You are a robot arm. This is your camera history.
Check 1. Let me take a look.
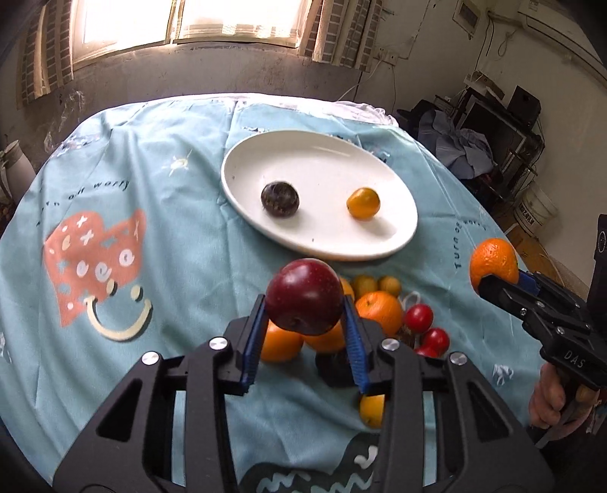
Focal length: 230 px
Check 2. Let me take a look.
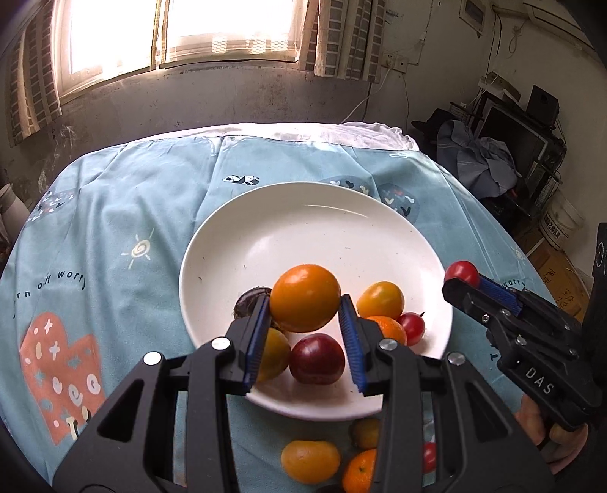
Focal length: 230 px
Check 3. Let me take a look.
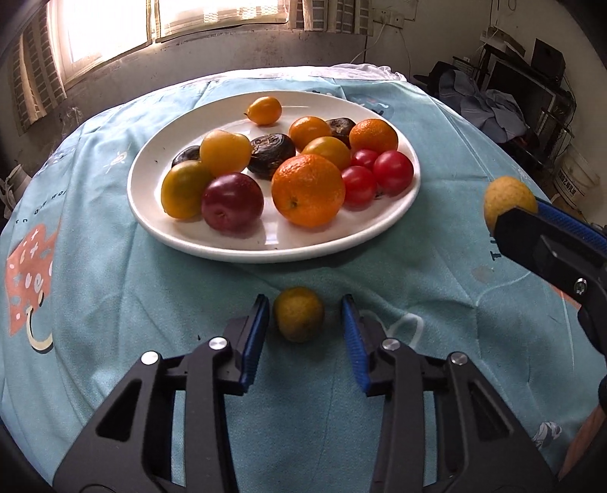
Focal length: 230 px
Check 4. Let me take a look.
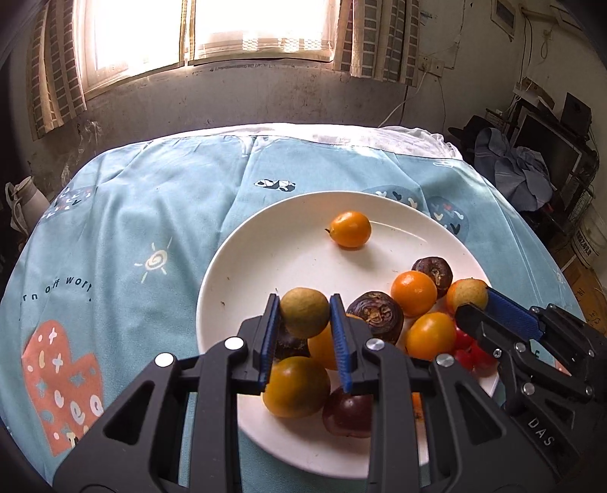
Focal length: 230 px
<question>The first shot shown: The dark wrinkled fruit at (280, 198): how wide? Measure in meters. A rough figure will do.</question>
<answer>roughly 0.04 m</answer>
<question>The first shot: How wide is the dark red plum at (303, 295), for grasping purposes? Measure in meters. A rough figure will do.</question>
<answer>Around 0.04 m, I'd say.</answer>
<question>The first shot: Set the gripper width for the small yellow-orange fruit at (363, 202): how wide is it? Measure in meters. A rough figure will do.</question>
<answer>roughly 0.04 m</answer>
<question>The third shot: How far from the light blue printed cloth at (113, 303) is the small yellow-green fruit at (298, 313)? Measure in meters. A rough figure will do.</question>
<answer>Straight line: 0.13 m.</answer>
